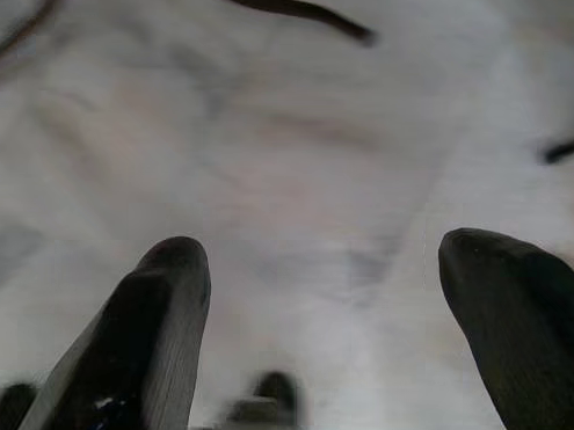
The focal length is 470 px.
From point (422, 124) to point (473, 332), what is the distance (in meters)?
0.677

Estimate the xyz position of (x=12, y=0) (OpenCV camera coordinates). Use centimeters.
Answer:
(-46.3, -36.1, 77.6)

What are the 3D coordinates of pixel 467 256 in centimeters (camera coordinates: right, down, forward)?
(3.4, 0.8, 8.9)

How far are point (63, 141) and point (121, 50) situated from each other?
0.574 ft

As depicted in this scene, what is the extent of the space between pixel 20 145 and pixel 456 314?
2.560 feet

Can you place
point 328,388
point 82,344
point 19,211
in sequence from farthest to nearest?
1. point 19,211
2. point 328,388
3. point 82,344

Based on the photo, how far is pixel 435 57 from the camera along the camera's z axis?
74.7 centimetres

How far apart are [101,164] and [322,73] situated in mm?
371

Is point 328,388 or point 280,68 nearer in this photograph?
point 328,388

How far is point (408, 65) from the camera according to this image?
74.3 cm

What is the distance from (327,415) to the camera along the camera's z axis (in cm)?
55.5

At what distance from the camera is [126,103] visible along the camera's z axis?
73.0 centimetres

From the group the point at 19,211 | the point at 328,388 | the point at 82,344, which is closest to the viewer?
the point at 82,344

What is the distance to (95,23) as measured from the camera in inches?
29.99

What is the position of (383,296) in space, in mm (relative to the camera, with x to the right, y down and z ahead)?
(124, 105, 610)

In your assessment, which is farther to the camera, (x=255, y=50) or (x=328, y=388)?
(x=255, y=50)

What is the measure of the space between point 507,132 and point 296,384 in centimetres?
49.4

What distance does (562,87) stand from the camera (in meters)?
0.751

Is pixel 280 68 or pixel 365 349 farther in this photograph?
pixel 280 68

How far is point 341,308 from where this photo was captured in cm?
60.0

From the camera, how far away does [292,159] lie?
0.706 meters

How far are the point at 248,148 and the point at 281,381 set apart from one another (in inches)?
13.37

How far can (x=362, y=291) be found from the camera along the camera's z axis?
610 mm
